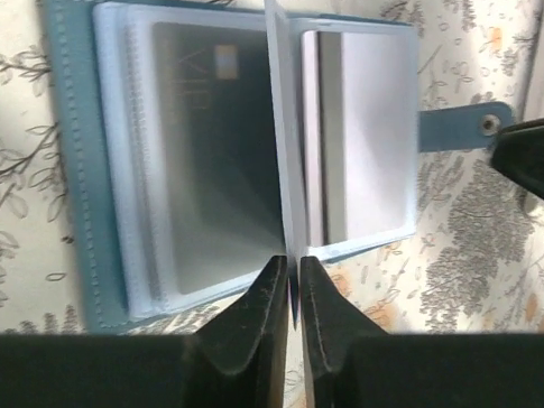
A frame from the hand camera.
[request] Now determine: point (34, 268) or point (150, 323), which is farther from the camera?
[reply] point (150, 323)
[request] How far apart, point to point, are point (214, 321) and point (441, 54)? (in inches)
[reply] 8.4
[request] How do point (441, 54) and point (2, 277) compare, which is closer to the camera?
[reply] point (2, 277)
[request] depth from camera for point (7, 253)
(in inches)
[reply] 5.5
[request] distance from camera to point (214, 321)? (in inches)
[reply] 3.7
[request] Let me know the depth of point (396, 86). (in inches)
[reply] 8.1
